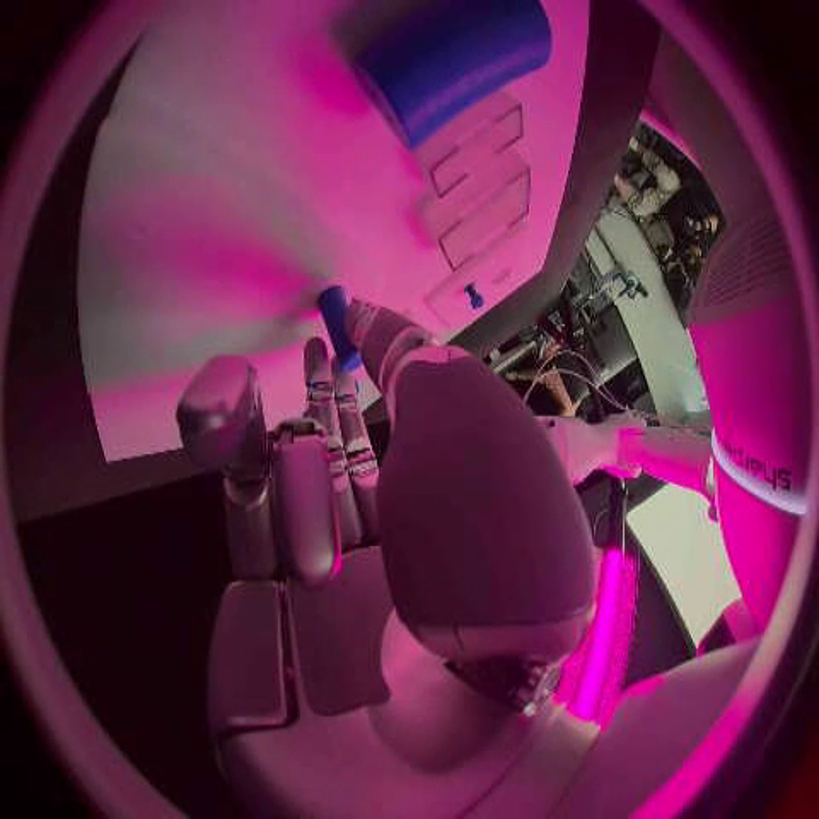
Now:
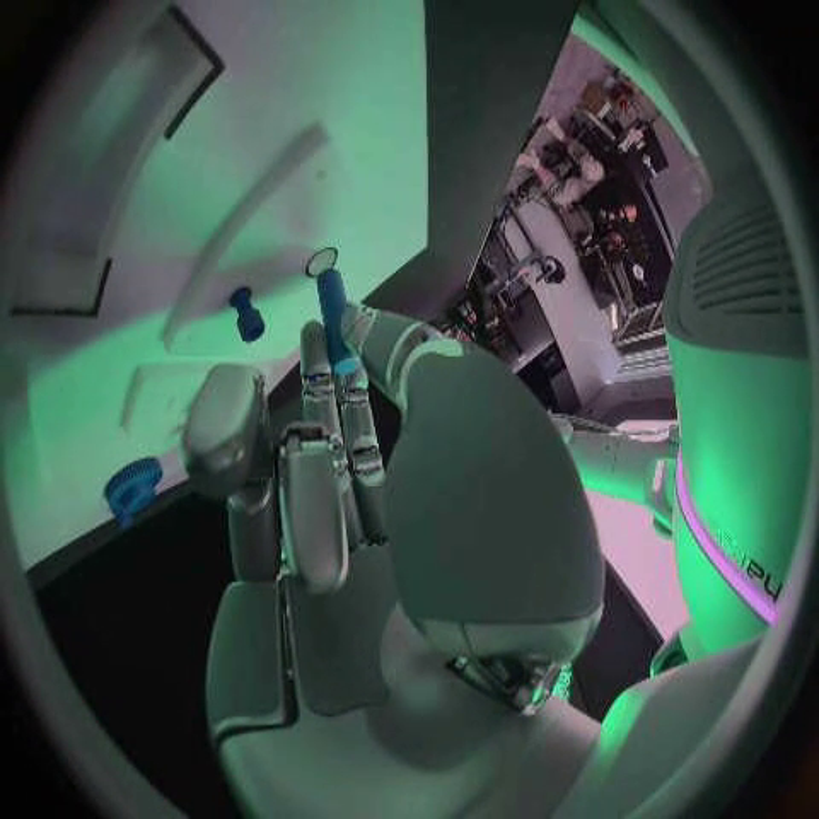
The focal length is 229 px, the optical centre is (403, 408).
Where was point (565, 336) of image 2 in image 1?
[647, 355]
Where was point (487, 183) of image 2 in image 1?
[580, 228]
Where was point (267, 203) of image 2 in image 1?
[498, 245]
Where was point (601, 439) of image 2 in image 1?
[666, 432]
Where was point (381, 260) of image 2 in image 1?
[518, 276]
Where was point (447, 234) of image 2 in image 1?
[553, 261]
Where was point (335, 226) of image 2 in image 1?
[511, 257]
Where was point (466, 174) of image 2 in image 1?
[569, 227]
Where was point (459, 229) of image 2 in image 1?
[561, 257]
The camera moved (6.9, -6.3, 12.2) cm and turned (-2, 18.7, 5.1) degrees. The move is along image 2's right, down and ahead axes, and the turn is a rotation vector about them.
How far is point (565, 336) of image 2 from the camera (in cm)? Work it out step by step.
Match in image 1: (647, 355)
Lens distortion: too large to triangulate
Estimated depth ≈ 252.0 cm
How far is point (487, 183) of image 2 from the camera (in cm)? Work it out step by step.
Match in image 1: (580, 228)
Lens distortion: too large to triangulate
Estimated depth ≈ 17.1 cm
